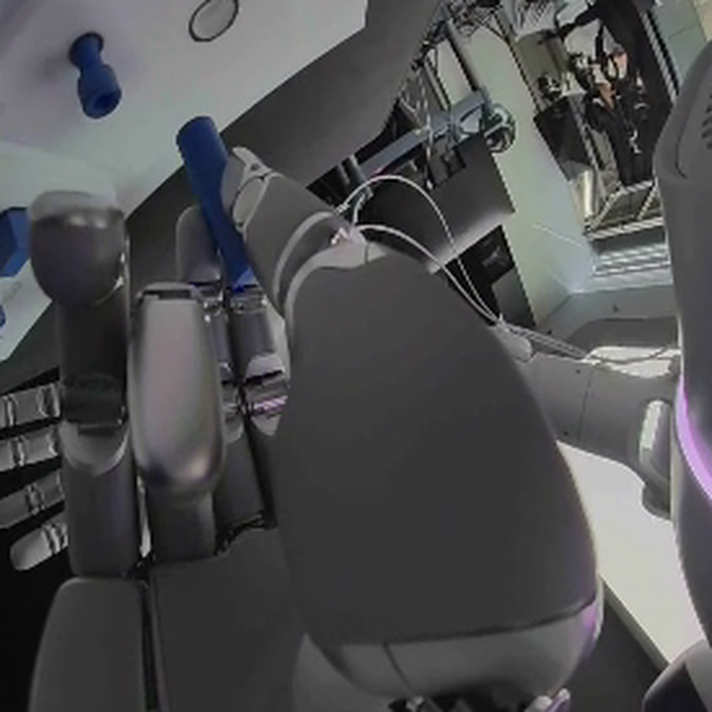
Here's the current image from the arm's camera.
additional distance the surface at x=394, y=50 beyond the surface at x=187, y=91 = 0.13 m.
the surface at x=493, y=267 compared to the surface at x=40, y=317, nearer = The surface at x=40, y=317.
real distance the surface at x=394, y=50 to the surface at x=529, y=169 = 3.47 m.
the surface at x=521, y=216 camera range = 3.20 m.
